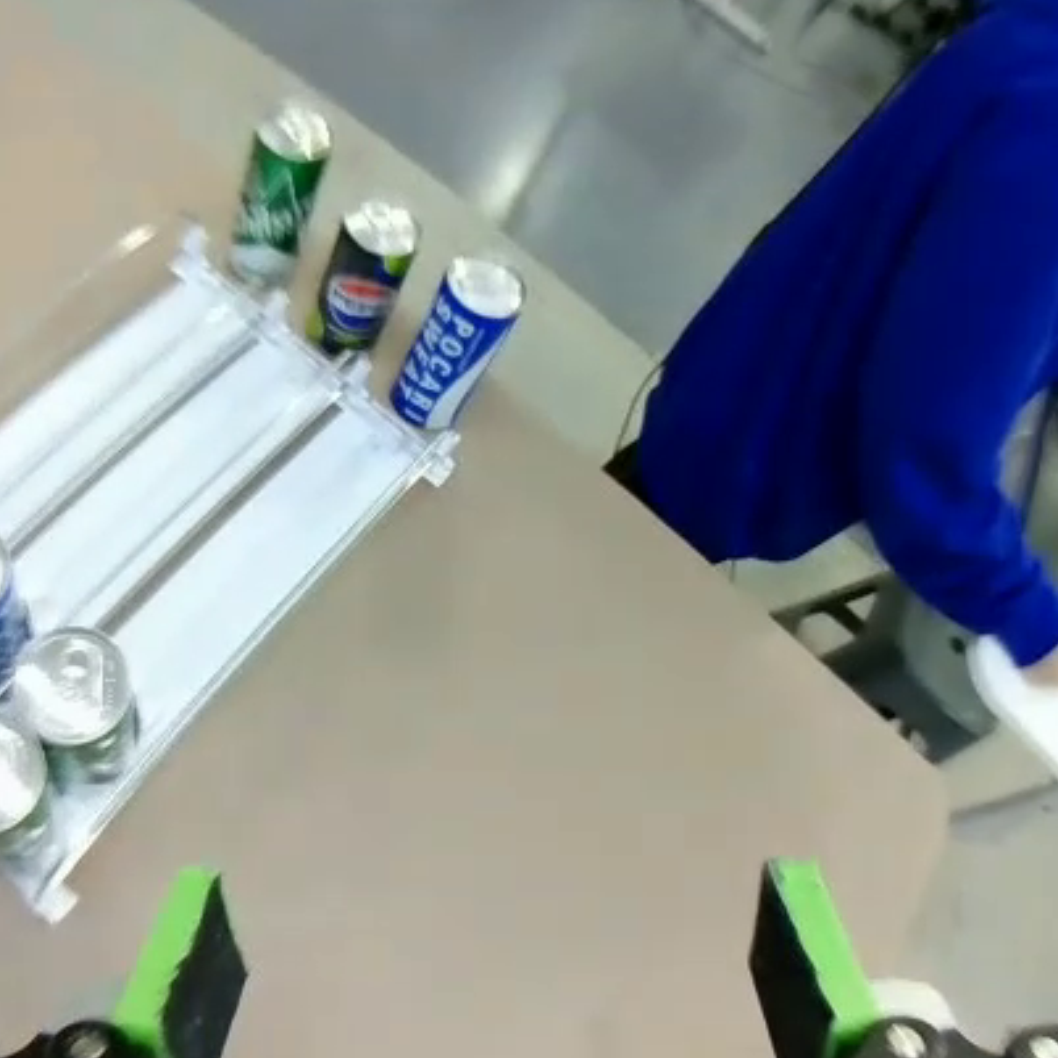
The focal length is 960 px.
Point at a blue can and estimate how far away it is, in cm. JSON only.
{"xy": [477, 303], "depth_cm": 54.8}
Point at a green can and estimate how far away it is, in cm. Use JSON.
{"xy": [290, 146], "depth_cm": 54.1}
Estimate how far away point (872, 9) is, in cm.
345.5
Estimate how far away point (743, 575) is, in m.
1.931
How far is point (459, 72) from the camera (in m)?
2.200
